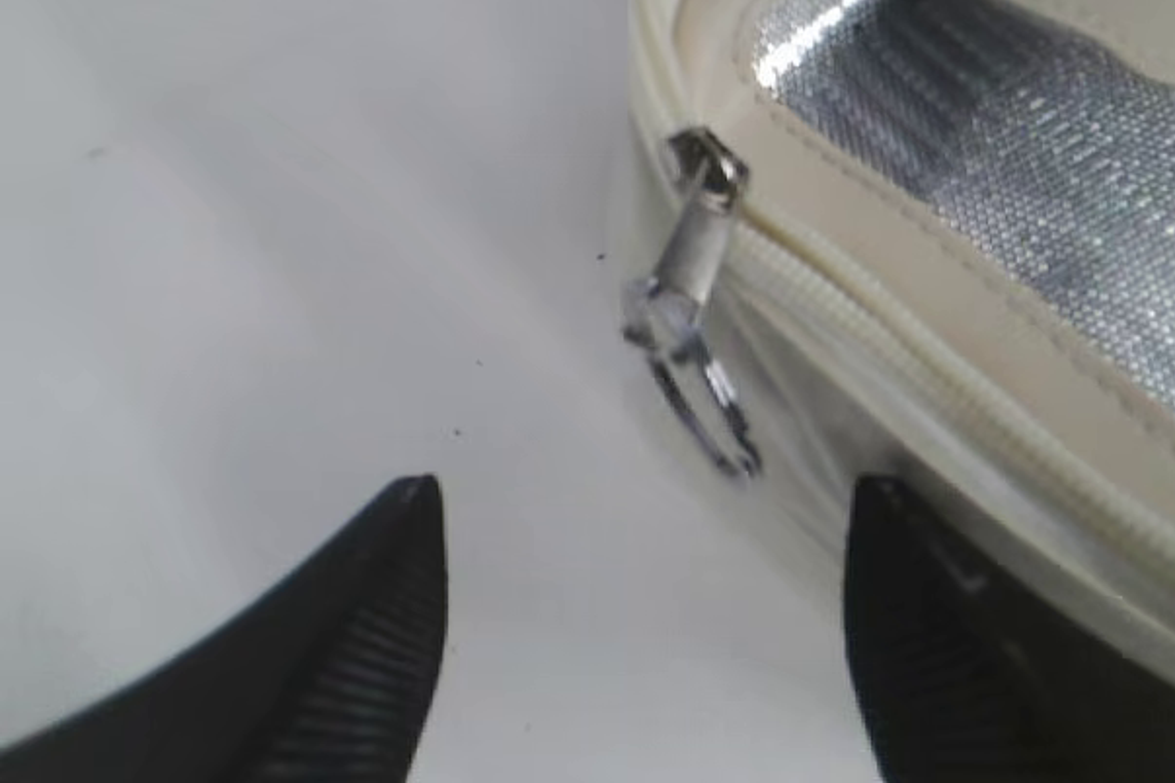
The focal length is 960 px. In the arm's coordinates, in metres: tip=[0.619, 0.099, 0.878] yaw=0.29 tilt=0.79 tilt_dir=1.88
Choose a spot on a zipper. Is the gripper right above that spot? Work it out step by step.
Zipper: pixel (916, 376)
Spot straight below the gripper: (646, 633)
Gap right in the image ≈ 0.029 m
Gap up in the image ≈ 0.016 m
Image right, in the arm's axes = (cos(yaw), sin(yaw)) = (cos(0.29), sin(0.29)) = (0.958, 0.286)
Image up, in the arm's axes = (-sin(yaw), cos(yaw)) = (-0.286, 0.958)
Move = gap right × image right + gap up × image up = 0.029 × (0.958, 0.286) + 0.016 × (-0.286, 0.958) = (0.023, 0.024) m
New position = tip + move = (0.619, 0.099) + (0.023, 0.024) = (0.642, 0.123) m
Distance to move = √(0.023² + 0.024²) = 0.033 m
Lined up (within 0.02 m)? 0.033 ≥ 0.02, so no
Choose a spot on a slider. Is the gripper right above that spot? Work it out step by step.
Slider: pixel (706, 170)
Spot straight below the gripper: (646, 633)
Gap right in the image ≈ 0.007 m
Gap up in the image ≈ 0.042 m
Image right, in the arm's axes = (cos(yaw), sin(yaw)) = (cos(0.29), sin(0.29)) = (0.958, 0.286)
Image up, in the arm's axes = (-sin(yaw), cos(yaw)) = (-0.286, 0.958)
Move = gap right × image right + gap up × image up = 0.007 × (0.958, 0.286) + 0.042 × (-0.286, 0.958) = (-0.005, 0.042) m
New position = tip + move = (0.619, 0.099) + (-0.005, 0.042) = (0.614, 0.141) m
Distance to move = √((-0.005)² + 0.042²) = 0.042 m
Lined up (within 0.02 m)? 0.042 ≥ 0.02, so no
